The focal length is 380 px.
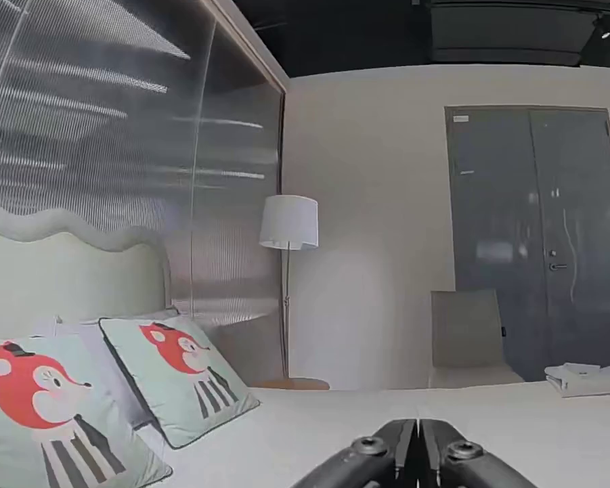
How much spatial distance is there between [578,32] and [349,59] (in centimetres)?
195.8

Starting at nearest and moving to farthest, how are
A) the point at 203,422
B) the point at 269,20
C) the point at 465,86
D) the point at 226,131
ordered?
1. the point at 203,422
2. the point at 226,131
3. the point at 465,86
4. the point at 269,20

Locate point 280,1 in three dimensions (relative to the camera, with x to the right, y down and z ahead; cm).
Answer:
(-40.6, -242.8, 348.9)

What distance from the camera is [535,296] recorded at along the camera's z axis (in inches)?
98.31

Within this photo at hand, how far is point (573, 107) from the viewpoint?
2539 mm

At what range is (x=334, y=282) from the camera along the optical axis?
2.960 meters

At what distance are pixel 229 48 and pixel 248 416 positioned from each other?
2.273 metres

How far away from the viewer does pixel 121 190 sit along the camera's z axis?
1.530 m

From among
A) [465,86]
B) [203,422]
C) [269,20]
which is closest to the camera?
[203,422]

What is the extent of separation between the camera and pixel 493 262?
2.627 metres

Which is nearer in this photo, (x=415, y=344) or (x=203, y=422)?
(x=203, y=422)

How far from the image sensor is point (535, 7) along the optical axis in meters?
2.033

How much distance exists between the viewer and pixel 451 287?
270.2 centimetres

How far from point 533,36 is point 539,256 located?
1786 mm

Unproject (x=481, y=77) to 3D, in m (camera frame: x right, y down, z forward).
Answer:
(1.398, -1.444, 2.812)

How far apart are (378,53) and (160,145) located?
2.211m

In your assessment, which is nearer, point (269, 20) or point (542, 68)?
point (542, 68)

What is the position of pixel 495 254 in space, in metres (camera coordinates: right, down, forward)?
(1.412, 0.075, 2.631)

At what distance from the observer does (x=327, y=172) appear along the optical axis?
3113 millimetres

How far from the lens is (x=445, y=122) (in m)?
2.866

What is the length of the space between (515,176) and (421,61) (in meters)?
1.303

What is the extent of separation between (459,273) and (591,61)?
233.1 cm
